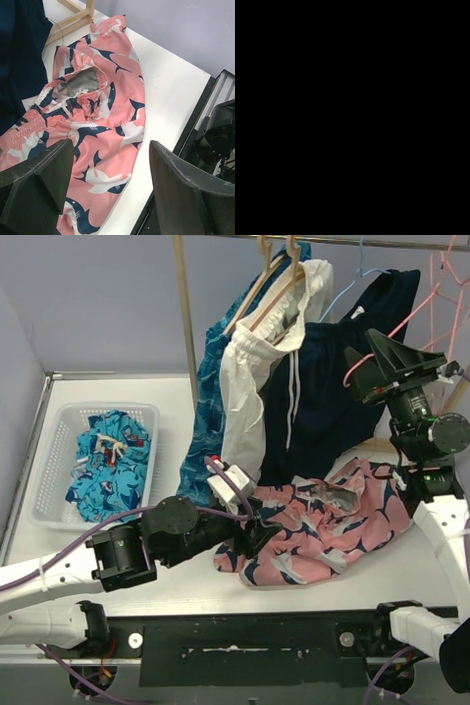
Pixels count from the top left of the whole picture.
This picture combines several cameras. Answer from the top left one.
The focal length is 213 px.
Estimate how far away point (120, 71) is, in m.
0.49
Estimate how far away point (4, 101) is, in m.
0.41
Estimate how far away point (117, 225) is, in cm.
38.6
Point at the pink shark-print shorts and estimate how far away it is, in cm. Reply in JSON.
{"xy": [102, 112], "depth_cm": 47.6}
